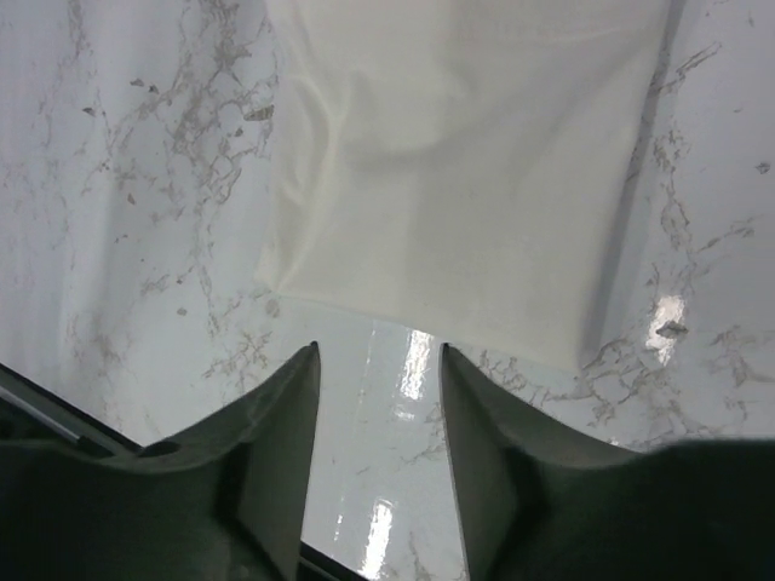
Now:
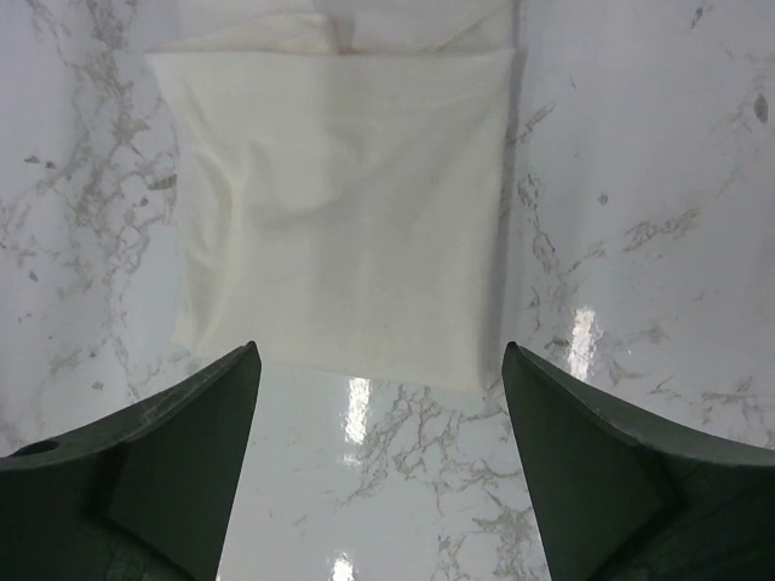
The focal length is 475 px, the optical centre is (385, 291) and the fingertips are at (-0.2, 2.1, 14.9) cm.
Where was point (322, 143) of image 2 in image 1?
[433, 77]
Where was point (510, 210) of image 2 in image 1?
[640, 171]
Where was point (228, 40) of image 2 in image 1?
out of view
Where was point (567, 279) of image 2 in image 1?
[698, 258]
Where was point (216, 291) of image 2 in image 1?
[303, 230]
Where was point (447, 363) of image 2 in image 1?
[541, 336]
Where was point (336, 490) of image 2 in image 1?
[401, 448]
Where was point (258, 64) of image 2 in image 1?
out of view
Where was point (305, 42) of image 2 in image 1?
out of view
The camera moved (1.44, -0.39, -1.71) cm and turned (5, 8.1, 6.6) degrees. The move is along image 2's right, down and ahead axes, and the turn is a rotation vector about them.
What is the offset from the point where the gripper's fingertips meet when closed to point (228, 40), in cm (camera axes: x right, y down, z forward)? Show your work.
Match in image 1: out of view, so can't triangulate
Depth by eye ≈ 29.8 cm
Right of the camera ≈ -10.0 cm
Down from the camera ≈ -16.0 cm
From the fingertips = (right, down, depth) − fingertips = (-10.0, -16.0, 29.8) − (-0.2, 2.1, 14.9) = (-9.8, -18.1, 14.9) cm
Would closing now pinch that exact spot? no
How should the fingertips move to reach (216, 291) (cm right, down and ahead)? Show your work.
Match in image 1: (303, 230)
Lens distortion: small, but the shift is too small to rely on once the turn is undone
Depth by eye ≈ 32.7 cm
Right of the camera = (x − centre x) × depth ÷ focal length = (216 − 385) × 32.7 ÷ 475 = -11.6 cm
Down from the camera = (y − centre y) × depth ÷ focal length = (291 − 291) × 32.7 ÷ 475 = 0.0 cm
From the fingertips = (right, down, depth) − fingertips = (-11.6, 0.0, 32.7) − (-0.2, 2.1, 14.9) = (-11.4, -2.1, 17.8) cm
Would closing now pinch that exact spot? no
